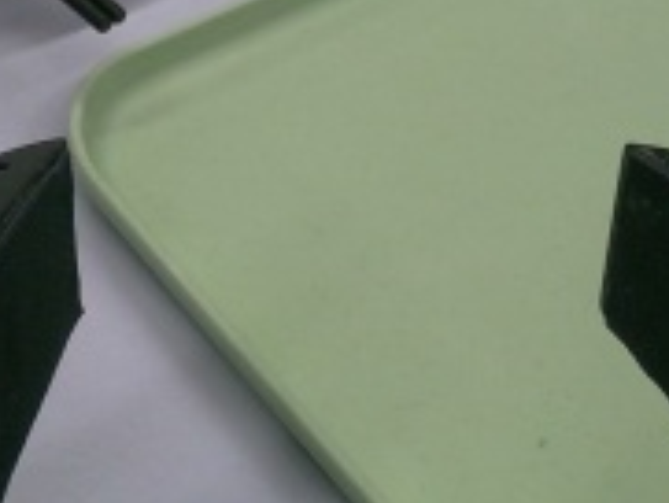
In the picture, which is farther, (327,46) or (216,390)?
(327,46)

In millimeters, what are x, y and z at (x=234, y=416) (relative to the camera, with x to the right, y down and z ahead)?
(-22, 36, 177)

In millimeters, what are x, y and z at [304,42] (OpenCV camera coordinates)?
(-9, -64, 243)

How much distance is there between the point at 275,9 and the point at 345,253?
0.284 feet

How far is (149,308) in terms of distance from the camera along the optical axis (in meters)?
0.187

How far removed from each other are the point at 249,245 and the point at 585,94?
129mm

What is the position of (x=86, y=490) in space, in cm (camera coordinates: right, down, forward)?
(-5.0, 4.8, 16.2)

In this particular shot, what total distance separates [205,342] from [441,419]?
0.183 feet

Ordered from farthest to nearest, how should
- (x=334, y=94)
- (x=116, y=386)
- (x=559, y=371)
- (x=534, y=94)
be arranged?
1. (x=534, y=94)
2. (x=334, y=94)
3. (x=559, y=371)
4. (x=116, y=386)

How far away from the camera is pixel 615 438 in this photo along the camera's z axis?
193 mm

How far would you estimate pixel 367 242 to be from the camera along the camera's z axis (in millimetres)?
208

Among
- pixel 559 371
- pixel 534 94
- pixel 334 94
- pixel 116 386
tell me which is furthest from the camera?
pixel 534 94

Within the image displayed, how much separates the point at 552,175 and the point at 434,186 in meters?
0.038

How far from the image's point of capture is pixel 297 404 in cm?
17.3

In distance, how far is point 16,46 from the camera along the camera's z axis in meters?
0.222

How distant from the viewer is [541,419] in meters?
0.192

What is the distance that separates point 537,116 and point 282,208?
0.092m

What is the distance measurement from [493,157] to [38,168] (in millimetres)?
168

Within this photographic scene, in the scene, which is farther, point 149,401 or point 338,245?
point 338,245

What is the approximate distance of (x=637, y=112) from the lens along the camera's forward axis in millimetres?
262

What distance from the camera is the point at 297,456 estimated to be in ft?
0.576

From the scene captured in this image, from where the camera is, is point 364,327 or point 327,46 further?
point 327,46

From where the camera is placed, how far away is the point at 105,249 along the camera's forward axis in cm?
19.2
